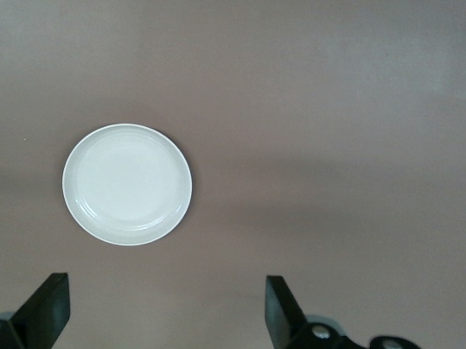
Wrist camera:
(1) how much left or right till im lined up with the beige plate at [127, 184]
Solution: left: 9.0cm
